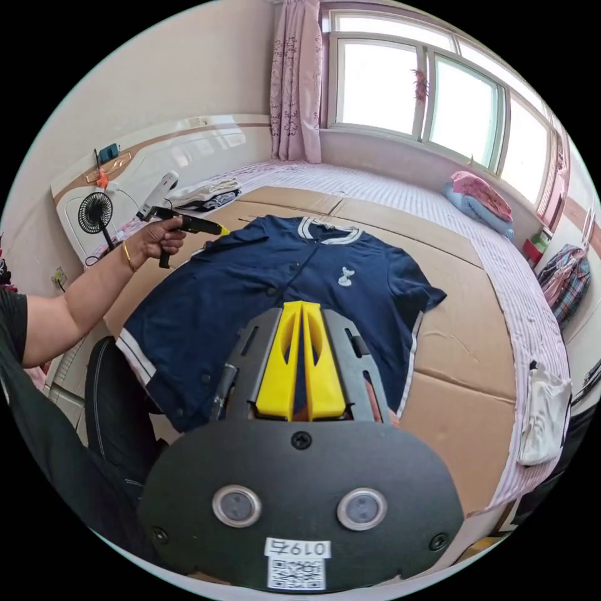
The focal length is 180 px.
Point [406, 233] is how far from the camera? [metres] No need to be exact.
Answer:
1.01 metres
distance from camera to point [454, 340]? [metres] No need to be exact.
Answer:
0.54 metres
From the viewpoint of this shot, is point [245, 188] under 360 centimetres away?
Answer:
Yes
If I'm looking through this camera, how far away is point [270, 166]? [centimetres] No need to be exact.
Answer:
249 centimetres
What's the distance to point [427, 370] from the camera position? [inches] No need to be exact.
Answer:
19 inches
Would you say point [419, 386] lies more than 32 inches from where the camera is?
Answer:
No
